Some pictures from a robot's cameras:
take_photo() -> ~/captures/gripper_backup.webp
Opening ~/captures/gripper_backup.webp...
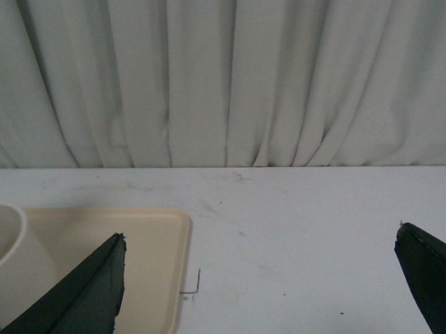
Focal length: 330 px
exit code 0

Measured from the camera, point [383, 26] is 17.9 inches away.
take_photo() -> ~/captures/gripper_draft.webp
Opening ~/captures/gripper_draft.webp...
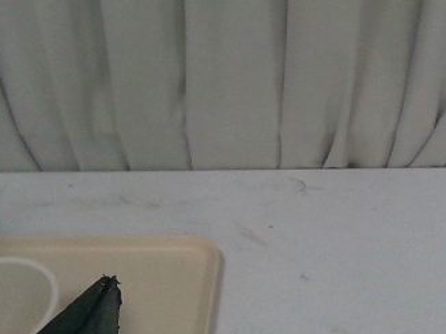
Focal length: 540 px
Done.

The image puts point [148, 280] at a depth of 19.1 inches.
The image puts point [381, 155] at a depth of 23.7 inches.
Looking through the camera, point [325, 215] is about 21.6 inches away.
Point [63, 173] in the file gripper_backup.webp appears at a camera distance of 24.1 inches.
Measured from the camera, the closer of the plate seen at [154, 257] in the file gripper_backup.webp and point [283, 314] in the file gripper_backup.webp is point [283, 314] in the file gripper_backup.webp.
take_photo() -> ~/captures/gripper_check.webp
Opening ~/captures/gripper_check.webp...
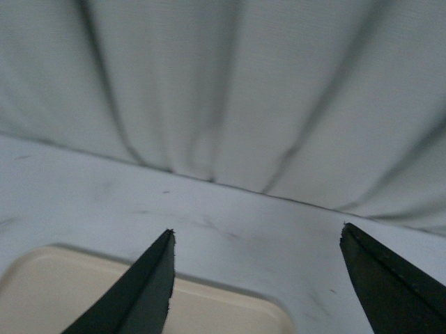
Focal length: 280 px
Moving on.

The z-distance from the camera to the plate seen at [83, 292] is 11.3 inches.
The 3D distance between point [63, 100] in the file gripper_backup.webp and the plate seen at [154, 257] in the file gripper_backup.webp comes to 11.6 inches.
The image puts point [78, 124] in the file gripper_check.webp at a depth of 12.5 inches.
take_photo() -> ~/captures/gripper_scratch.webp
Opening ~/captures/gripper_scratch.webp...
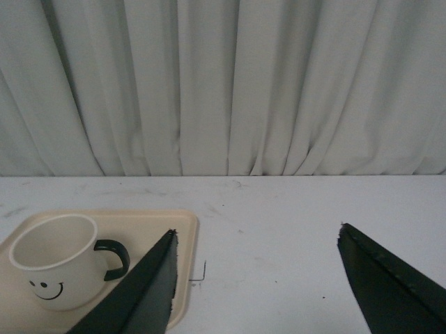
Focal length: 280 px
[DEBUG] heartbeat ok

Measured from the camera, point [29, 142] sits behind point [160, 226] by 3.2 inches.
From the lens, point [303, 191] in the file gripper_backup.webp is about 22.3 inches away.
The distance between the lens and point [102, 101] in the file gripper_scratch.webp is 20.1 inches.
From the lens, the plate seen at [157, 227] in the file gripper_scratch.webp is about 19.2 inches away.
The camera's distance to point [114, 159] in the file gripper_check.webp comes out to 15.3 inches.
